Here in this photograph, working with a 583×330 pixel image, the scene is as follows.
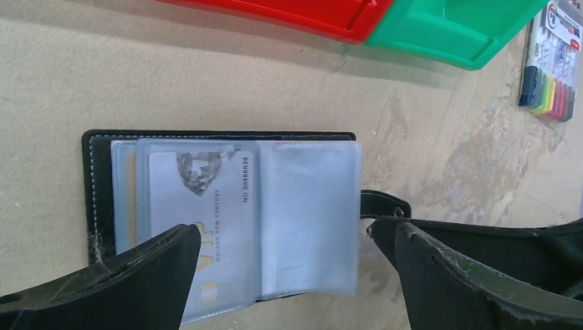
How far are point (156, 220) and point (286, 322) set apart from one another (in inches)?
4.51

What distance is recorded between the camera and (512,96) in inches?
14.06

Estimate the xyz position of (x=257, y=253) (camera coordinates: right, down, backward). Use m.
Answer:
(-0.019, 0.051, -0.206)

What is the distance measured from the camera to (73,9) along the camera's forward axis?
0.538 ft

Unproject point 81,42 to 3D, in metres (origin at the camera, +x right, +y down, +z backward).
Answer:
(-0.094, -0.055, -0.167)

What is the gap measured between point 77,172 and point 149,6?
0.086 meters

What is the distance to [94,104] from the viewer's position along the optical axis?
0.171m

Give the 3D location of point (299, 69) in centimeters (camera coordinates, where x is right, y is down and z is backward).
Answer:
(0.5, -5.9, -22.6)

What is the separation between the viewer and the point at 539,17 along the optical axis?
1.174ft

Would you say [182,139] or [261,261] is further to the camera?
[261,261]

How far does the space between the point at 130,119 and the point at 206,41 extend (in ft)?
0.187

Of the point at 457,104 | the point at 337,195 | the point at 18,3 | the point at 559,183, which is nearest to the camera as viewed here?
the point at 18,3

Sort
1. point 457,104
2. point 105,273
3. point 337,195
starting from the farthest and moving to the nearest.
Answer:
point 457,104, point 337,195, point 105,273

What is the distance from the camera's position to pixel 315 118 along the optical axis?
0.770 feet

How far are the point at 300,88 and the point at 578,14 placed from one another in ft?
1.279

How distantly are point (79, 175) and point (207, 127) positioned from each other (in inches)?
2.52

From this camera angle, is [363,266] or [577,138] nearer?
[363,266]

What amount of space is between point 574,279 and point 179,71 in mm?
203

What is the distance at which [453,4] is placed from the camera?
277 mm

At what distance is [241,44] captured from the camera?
20.5 cm

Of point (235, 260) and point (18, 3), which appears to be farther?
point (235, 260)

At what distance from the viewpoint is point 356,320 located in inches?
10.48

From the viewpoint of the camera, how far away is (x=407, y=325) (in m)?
0.298
